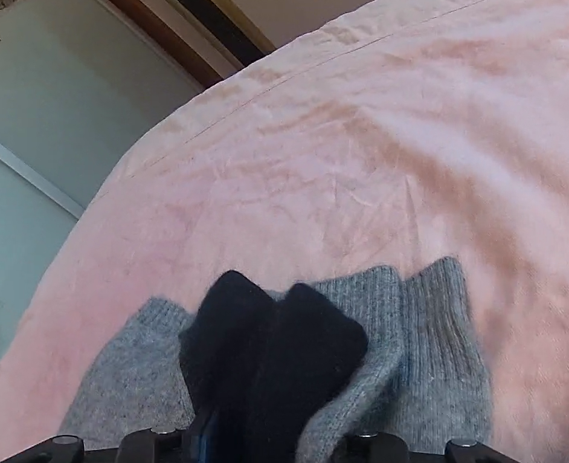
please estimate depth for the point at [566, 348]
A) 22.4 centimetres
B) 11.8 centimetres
B

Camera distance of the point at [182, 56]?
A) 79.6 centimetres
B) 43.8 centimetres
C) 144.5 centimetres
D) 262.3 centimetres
C

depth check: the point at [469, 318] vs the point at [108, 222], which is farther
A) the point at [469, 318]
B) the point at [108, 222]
B

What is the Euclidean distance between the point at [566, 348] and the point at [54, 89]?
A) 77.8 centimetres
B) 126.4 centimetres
B

